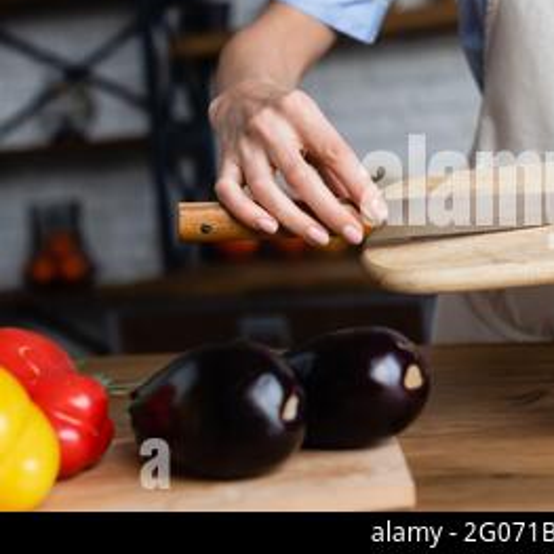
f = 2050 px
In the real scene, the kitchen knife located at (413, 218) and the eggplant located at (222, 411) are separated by 1.0 feet, point to point.
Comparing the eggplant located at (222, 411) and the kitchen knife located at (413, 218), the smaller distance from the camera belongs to the eggplant.
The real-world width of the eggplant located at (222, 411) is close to 0.3 feet.
